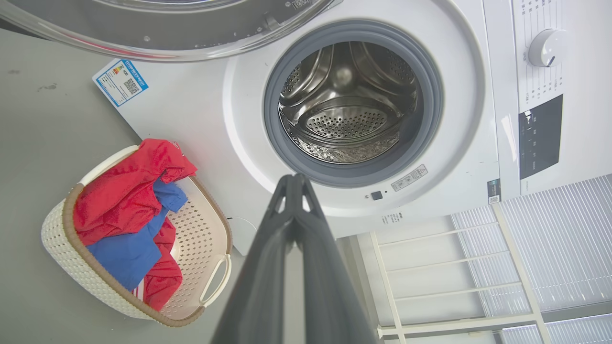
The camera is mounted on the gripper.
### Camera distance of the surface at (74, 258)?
It's 0.310 metres away.

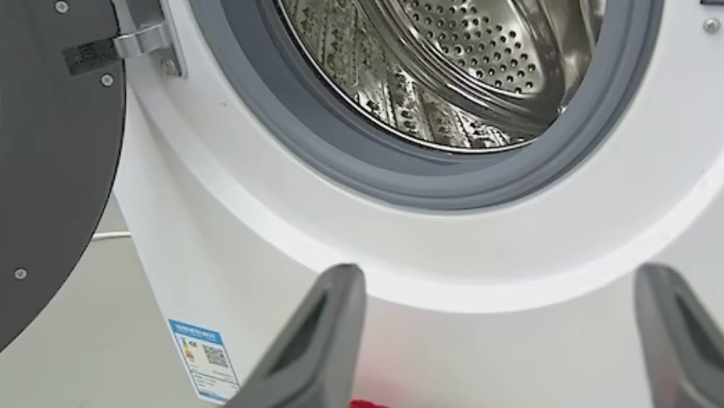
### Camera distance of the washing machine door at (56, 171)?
It's 0.550 metres away.

